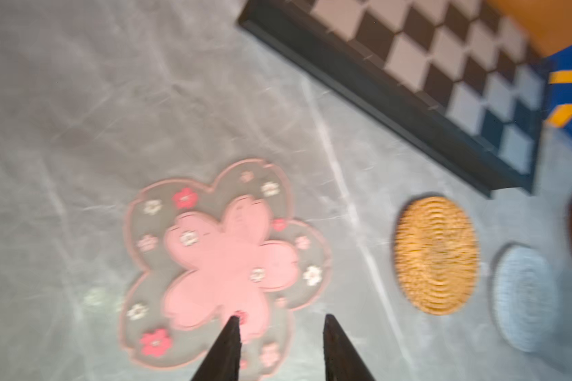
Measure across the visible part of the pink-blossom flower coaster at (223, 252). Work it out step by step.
Real size ≈ 14.4 cm
Opposite edges: (139, 265), (330, 275)
Size in the image = √((330 − 139)² + (275 − 265)²) = 191 px
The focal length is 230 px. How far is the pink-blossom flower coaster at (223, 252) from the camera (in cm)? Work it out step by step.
Distance = focal length × real size ÷ size in the image = 230 × 14.4 ÷ 191 = 17.3 cm
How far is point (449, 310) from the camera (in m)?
0.22
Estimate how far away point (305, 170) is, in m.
0.20
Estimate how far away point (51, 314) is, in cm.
14.0
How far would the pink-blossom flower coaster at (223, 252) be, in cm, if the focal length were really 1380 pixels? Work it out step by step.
Distance = focal length × real size ÷ size in the image = 1380 × 14.4 ÷ 191 = 104.0 cm
